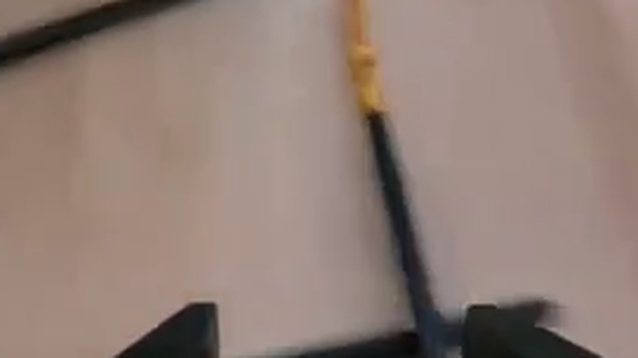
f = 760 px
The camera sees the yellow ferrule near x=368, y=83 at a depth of 158 mm.
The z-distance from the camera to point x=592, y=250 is 147 mm.
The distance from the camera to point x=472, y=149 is 155 mm.
